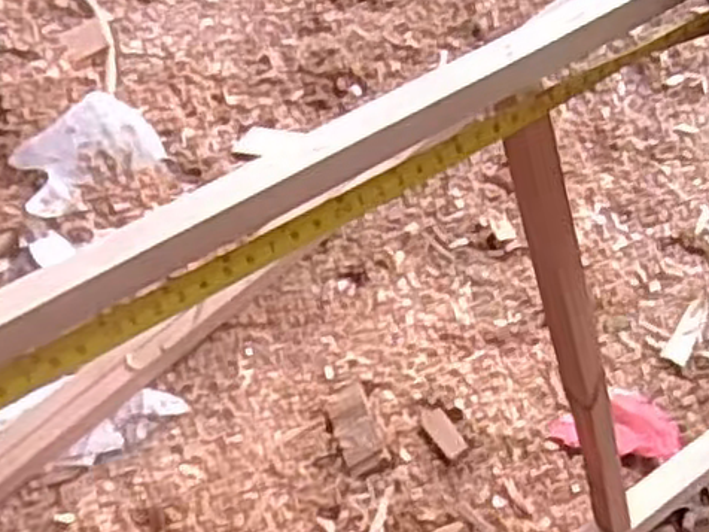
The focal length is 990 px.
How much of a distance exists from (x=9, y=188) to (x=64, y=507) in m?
0.29

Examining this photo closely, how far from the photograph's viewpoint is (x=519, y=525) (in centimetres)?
69.5

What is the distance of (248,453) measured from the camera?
76.5 cm

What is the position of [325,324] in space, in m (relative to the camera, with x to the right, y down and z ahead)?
(-0.018, 0.044, 0.811)

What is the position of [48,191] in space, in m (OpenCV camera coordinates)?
(-0.247, -0.066, 0.887)

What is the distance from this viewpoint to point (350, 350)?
2.604 ft

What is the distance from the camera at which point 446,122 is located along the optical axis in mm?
424

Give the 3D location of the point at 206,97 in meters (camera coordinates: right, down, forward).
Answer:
(-0.131, -0.157, 0.941)

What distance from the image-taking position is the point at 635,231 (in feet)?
2.64

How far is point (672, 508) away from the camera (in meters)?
0.67

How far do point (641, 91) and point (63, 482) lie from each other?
1.878 ft

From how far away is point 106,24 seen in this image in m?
0.99

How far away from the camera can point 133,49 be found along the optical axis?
98.1 cm

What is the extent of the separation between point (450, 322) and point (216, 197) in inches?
16.01

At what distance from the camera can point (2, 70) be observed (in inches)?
37.36
